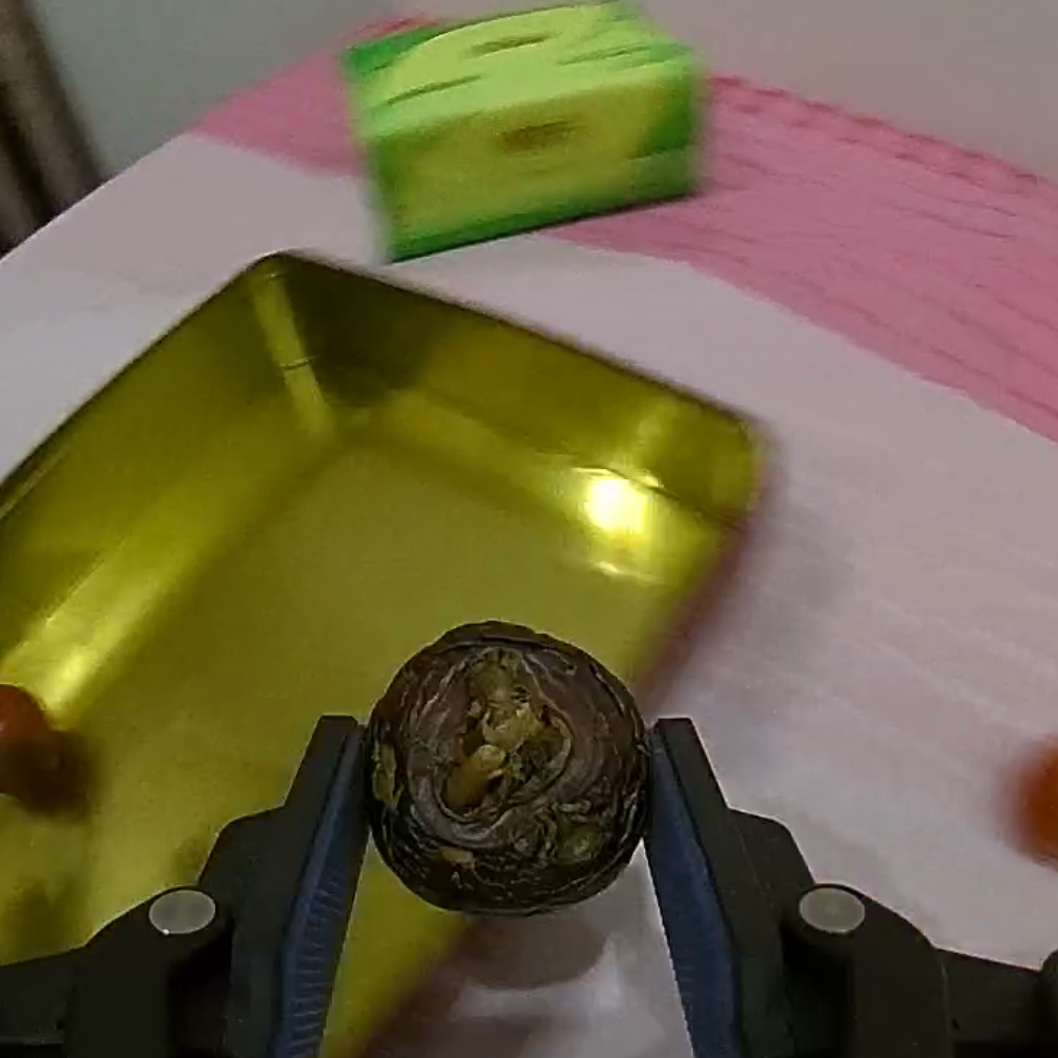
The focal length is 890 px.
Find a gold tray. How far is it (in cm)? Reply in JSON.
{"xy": [344, 466], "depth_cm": 27.1}
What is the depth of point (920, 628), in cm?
21.1
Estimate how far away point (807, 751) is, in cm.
19.7
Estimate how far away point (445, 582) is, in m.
0.241
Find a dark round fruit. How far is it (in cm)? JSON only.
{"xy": [504, 746], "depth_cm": 10.0}
